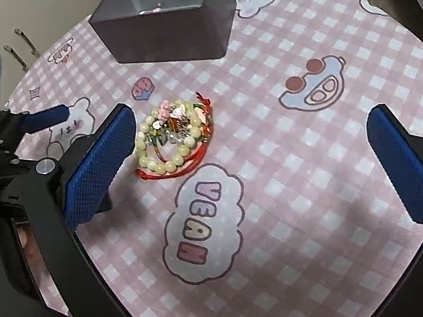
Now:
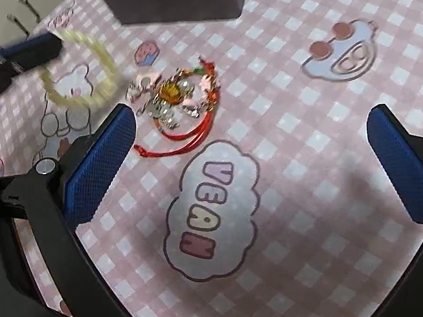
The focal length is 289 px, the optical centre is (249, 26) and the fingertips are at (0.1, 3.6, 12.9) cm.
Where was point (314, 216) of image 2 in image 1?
[291, 225]
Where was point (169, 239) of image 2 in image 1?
[167, 249]
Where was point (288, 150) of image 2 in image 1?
[268, 170]
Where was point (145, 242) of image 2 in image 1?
[147, 253]
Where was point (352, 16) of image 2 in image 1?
[323, 52]
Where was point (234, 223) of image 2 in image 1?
[223, 233]
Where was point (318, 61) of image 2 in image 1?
[293, 94]
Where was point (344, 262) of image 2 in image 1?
[319, 264]
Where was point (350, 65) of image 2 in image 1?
[321, 96]
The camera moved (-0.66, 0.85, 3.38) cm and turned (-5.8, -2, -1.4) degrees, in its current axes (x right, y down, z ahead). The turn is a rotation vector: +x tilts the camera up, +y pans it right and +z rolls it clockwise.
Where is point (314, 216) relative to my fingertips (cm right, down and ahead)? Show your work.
Match in image 1: (291, 225)
Lens distortion: too large to triangulate
Depth ≈ 13.8 cm
Right of the camera ≈ 3.8 cm
Down from the camera ≈ 11.0 cm
Offset = (right, down, depth) − fingertips = (3.8, 11.0, 13.8) − (0.1, 3.6, 12.9) = (3.7, 7.4, 0.9) cm
Between the fingers? no
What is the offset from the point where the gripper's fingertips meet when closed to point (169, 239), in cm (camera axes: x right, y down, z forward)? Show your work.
Match in image 1: (167, 249)
Lens distortion: too large to triangulate
Depth ≈ 14.2 cm
Right of the camera ≈ -5.1 cm
Down from the camera ≈ 13.6 cm
Offset = (right, down, depth) − fingertips = (-5.1, 13.6, 14.2) − (0.1, 3.6, 12.9) = (-5.2, 10.0, 1.3) cm
Between the fingers? no
